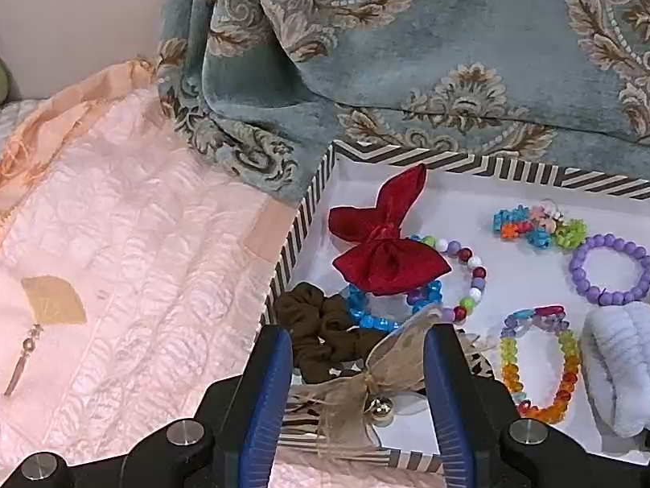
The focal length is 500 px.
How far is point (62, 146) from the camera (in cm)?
42.3
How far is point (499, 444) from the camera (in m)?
0.075
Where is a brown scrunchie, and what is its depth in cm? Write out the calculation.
Position in the image: (325, 337)
Opposite edges: (302, 283), (347, 362)
Size in the image = sqrt((347 - 302)^2 + (362 - 283)^2) = 91 px
Real size: about 5.3 cm
Depth = focal length * real size / size in the image = 500 * 5.3 / 91 = 29.1 cm
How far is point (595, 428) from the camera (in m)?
0.245
